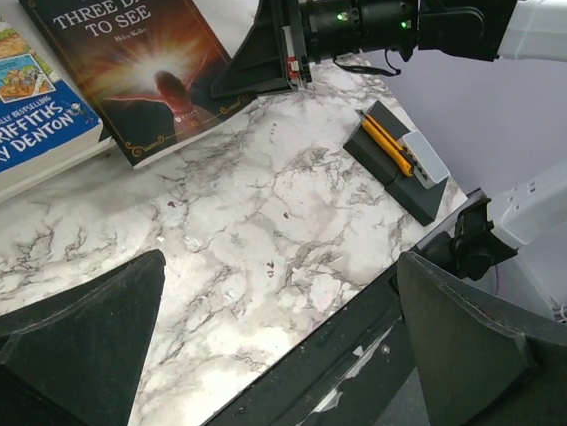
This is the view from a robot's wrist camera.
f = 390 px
Operator: Along the viewing direction, how far away is the point at (250, 130)?
Robot: 22.3 in
Operator: Work out how far the point at (372, 357) is from the camera's viewpoint.
Robot: 19.3 in
Operator: How far is it from the point at (372, 357) over to the point at (554, 288)?
Robot: 20.9 in
Operator: How far away from the viewer does the point at (158, 10) sit?
Robot: 16.0 in
Operator: At what distance from the camera does the point at (190, 240) appear?
Robot: 17.3 in
Operator: Please estimate how far the point at (190, 240) lies from the point at (422, 301).
Robot: 13.9 in
Operator: Is it the point at (554, 288) or the point at (102, 54) that's farther from the camera?
Robot: The point at (554, 288)
Operator: I want to know how far the point at (422, 301) is from the camera.
Robot: 4.7 in
